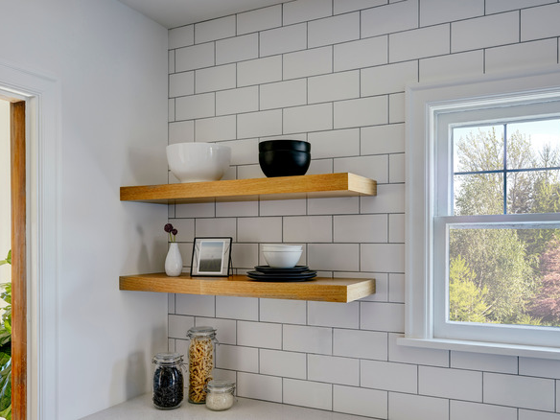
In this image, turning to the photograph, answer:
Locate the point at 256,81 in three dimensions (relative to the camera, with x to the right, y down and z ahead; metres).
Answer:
(-0.10, -0.53, 2.25)

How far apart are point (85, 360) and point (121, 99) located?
1.03m

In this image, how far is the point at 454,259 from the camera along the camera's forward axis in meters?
1.93

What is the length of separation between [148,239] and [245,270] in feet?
1.52

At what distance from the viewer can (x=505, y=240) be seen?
73.0 inches

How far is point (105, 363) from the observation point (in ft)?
6.86

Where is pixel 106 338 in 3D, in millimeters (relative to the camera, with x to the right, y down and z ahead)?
(-676, 500, 2100)

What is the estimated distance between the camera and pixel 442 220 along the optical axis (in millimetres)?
1921

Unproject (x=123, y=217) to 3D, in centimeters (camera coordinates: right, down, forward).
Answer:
(-64, 3, 221)

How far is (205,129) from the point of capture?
2.36m

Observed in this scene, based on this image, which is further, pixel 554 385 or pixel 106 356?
pixel 106 356

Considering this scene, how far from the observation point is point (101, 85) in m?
2.10

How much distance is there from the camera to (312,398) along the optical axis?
208 cm

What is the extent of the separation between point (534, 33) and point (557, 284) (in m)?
0.83

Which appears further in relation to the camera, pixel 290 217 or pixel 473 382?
pixel 290 217

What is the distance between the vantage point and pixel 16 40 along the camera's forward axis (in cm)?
176

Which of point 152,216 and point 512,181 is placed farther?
point 152,216

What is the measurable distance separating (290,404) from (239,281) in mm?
567

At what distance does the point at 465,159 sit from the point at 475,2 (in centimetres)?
54

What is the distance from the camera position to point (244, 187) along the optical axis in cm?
194

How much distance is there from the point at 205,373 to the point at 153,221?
0.69 m
